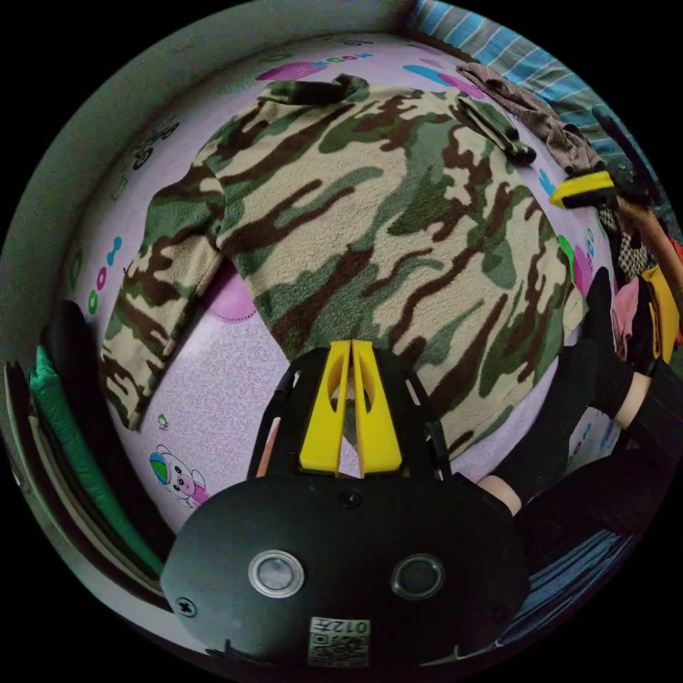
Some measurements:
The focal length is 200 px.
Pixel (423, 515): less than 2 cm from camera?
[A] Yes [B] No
[B]
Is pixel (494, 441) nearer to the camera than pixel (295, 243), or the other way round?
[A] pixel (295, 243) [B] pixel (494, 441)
[A]
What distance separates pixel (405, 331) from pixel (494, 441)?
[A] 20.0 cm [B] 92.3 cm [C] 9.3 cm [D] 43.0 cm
[A]
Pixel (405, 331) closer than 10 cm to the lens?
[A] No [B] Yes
[A]
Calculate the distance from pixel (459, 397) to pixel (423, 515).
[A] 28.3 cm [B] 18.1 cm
[B]
